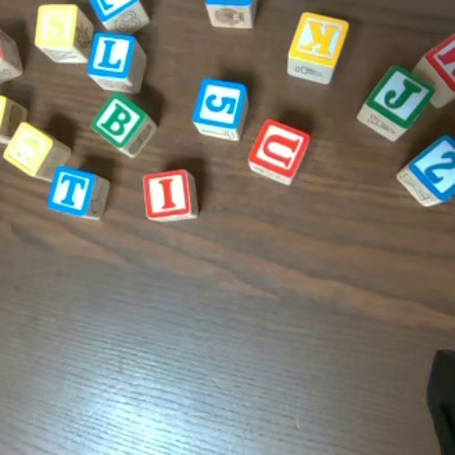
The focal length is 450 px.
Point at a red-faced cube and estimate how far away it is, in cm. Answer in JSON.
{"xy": [282, 142], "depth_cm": 28.0}
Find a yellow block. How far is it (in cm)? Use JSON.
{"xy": [319, 38], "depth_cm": 27.8}
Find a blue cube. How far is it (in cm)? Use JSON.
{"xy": [221, 107], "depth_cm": 28.9}
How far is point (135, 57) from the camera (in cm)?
30.8
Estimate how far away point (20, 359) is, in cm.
34.5
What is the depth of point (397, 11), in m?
0.299
